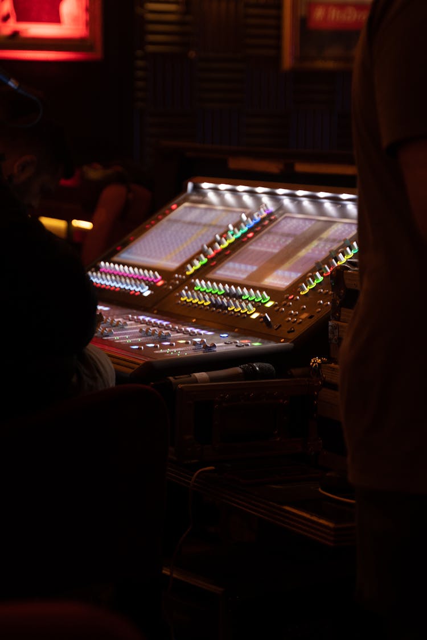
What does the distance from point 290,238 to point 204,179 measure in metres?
0.57

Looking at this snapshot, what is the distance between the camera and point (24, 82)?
6.61m

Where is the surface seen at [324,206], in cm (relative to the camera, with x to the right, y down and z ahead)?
(33, -34, 282)

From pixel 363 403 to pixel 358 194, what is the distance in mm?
288

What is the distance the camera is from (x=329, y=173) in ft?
9.29

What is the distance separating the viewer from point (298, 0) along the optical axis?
6.16 meters

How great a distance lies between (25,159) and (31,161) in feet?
0.08

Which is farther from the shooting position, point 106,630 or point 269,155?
point 269,155

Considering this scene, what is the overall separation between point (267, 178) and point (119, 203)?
4.03 feet

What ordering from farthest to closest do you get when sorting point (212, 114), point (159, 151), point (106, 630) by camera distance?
point (212, 114) → point (159, 151) → point (106, 630)

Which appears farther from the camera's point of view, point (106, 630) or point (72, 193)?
point (72, 193)

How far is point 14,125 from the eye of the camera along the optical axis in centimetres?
245

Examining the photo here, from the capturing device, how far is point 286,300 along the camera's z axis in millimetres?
2537

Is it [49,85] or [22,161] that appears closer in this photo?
[22,161]

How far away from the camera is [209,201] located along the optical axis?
321 cm

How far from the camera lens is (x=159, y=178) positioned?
3426 mm

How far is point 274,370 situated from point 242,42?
14.8ft

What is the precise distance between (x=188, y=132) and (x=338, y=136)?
1041 millimetres

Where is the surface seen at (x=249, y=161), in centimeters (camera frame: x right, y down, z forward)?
(11, -50, 299)

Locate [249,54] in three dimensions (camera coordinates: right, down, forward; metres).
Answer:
(0.24, -1.79, 6.38)

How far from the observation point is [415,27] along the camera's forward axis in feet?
3.71

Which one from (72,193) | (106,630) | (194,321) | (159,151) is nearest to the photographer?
(106,630)

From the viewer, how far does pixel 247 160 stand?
3000mm
